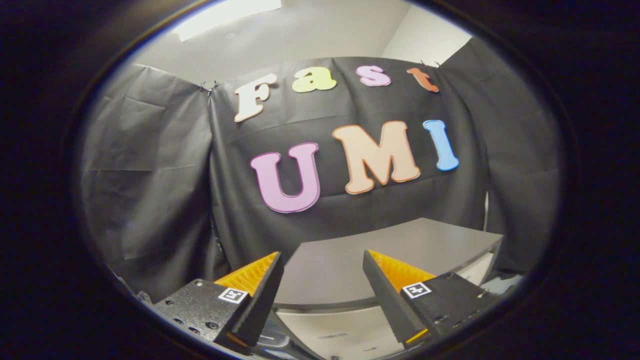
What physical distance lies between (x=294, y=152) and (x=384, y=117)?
0.197 meters

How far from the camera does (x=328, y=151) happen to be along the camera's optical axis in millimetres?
301

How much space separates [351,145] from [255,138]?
20.2 cm

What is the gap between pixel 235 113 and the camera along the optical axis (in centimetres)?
32.5

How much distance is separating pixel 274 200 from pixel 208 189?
194 millimetres

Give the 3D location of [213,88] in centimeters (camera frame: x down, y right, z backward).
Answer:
(-34.9, -34.3, -32.5)

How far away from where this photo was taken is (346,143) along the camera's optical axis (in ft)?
0.964

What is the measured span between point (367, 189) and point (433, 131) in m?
0.218

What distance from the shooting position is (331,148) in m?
0.301

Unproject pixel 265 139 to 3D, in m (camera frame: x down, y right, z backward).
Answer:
(-0.114, -0.125, -0.316)

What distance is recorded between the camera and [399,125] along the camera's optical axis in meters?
0.282

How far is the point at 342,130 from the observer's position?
0.294 meters

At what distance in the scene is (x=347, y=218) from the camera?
29.3 centimetres

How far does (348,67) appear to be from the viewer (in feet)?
0.975
